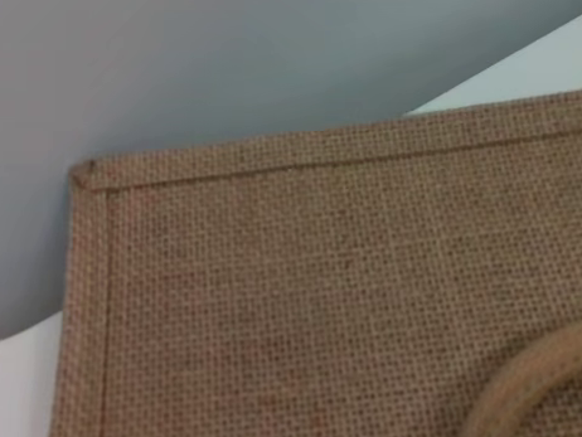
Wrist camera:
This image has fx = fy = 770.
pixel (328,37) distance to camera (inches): 10.3
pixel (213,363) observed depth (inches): 8.3
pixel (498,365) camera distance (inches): 8.0
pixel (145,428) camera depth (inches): 8.0
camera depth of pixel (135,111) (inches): 9.6
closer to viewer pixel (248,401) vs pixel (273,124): pixel (248,401)
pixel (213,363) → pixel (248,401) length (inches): 0.6
